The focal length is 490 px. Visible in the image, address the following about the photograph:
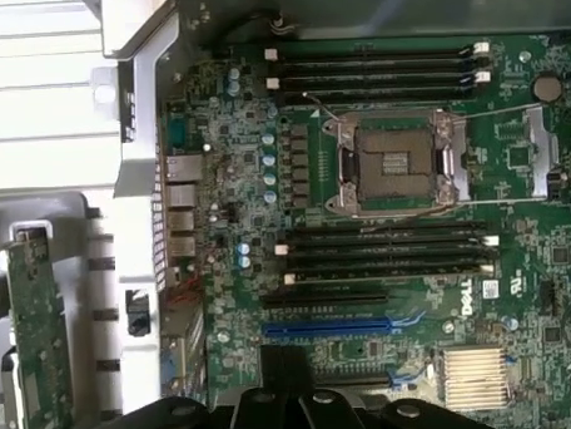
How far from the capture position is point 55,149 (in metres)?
0.36

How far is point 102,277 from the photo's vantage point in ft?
1.21

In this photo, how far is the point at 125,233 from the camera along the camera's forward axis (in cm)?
20.2

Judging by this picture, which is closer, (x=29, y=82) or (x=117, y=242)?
(x=117, y=242)

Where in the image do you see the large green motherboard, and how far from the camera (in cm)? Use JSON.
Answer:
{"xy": [385, 191], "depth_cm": 36.0}

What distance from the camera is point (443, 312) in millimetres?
369

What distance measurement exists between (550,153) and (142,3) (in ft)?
0.82

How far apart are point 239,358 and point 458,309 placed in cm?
16.3

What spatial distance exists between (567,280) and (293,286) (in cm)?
20.1

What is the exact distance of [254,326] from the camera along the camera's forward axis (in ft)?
1.18

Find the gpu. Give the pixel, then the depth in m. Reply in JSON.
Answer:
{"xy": [40, 340], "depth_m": 0.310}

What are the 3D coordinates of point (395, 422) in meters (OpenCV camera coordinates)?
(0.022, 0.041, 0.100)

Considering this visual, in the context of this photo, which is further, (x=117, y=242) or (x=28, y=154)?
(x=28, y=154)

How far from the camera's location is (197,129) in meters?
0.35

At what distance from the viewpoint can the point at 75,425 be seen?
0.35 meters

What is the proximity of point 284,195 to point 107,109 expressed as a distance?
16.4 centimetres

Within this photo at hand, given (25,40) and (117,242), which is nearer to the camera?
(117,242)

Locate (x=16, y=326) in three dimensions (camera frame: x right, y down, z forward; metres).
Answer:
(-0.162, 0.068, 0.284)

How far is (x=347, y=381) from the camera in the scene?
1.181ft
